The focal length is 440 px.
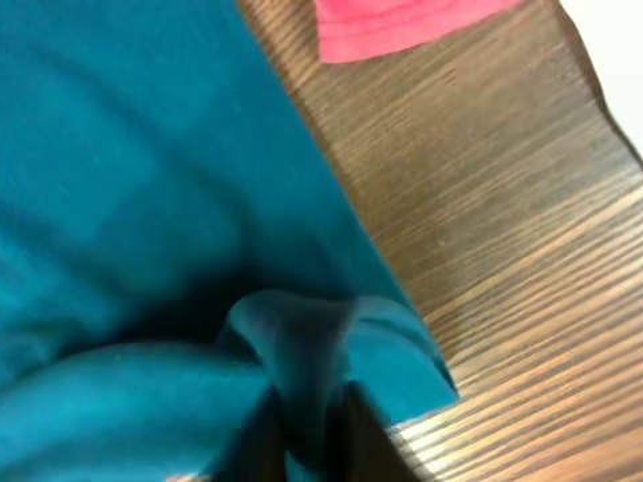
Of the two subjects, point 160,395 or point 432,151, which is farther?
point 160,395

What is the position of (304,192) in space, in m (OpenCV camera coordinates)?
(-0.008, -0.022, 0.199)

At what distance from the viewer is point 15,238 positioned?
233mm

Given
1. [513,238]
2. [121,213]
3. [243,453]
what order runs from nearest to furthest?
[243,453], [513,238], [121,213]

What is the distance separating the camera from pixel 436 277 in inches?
8.04

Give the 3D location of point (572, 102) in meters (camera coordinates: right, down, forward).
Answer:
(0.101, -0.056, 0.173)

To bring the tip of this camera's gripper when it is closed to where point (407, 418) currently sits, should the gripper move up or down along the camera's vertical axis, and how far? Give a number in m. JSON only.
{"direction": "down", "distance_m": 0.057}

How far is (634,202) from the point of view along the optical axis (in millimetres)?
180

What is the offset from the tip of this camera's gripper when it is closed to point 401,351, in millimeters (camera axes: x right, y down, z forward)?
(36, 15, 100)

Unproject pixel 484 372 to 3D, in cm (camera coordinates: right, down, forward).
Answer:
(8.1, 6.5, 21.5)

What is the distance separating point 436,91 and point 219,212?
112mm

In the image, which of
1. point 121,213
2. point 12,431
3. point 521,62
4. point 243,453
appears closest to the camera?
point 243,453

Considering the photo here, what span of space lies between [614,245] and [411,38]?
124mm

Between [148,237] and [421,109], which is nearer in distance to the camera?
[421,109]

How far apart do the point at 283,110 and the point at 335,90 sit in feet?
0.080

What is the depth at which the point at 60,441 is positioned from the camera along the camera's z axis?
0.819 feet

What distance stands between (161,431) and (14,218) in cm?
13.9

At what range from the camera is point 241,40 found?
18.6 centimetres

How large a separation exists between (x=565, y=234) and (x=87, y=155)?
0.227 meters

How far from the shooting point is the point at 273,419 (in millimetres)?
72

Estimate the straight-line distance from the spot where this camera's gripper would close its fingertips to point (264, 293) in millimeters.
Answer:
120

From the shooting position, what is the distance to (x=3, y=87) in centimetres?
21.1

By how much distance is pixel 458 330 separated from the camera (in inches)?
8.27

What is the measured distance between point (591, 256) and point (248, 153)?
0.523 ft

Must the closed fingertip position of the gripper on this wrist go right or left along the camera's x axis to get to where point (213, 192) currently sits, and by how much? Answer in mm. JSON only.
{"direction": "left", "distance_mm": 51}

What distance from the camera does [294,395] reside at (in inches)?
3.30

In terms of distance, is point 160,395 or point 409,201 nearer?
point 409,201
